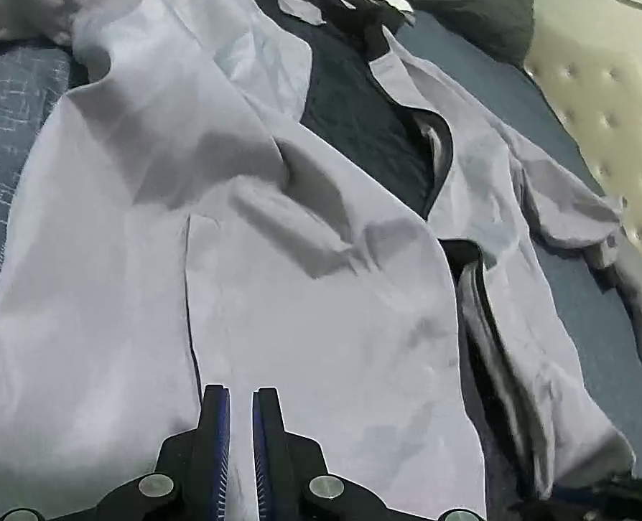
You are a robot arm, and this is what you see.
How far away does the point at (550, 405) sit from the point where this was shot? Use a full sentence.
Answer:
Along the camera's viewing axis, the point at (550, 405) is 26.4 cm out.
For the point at (154, 303) and the point at (532, 118), which is farther from the camera? Use a full sentence.
Answer:
Depth comparison of the point at (154, 303) and the point at (532, 118): the farther is the point at (532, 118).
So how far away from us is the point at (297, 346) in this picture? Use a full sentence.
Answer:
Seen from the camera, the point at (297, 346) lies at a depth of 20.1 cm.
